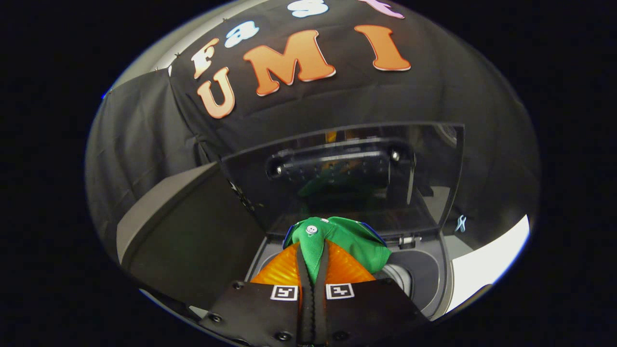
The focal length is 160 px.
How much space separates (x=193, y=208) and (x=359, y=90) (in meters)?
0.73

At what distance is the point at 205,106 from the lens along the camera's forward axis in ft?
2.46

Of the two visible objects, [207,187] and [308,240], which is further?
[207,187]

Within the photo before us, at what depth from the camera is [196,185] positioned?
255mm

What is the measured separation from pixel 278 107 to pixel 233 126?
34.2 cm

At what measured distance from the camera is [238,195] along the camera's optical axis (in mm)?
349

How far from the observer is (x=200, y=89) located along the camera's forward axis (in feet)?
2.18

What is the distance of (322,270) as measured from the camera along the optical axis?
3.47 inches

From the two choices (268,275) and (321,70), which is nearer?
(268,275)

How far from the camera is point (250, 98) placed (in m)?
0.67

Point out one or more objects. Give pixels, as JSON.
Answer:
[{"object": "green garment", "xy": [344, 243]}, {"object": "dark panel", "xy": [183, 231]}, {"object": "dark handle bar", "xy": [337, 161]}, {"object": "washing machine lid", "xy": [347, 178]}, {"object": "white button", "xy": [311, 230]}, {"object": "hinge", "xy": [407, 239]}]

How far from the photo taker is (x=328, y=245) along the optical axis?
5.10 inches

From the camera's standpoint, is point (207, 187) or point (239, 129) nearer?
point (207, 187)

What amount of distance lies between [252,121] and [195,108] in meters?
0.57

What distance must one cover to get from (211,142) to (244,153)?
0.92 metres

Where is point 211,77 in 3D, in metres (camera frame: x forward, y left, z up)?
(0.600, 0.639, 0.713)

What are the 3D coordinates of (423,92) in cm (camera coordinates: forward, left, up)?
(44.9, -49.6, 43.1)

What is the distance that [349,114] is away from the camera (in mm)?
627
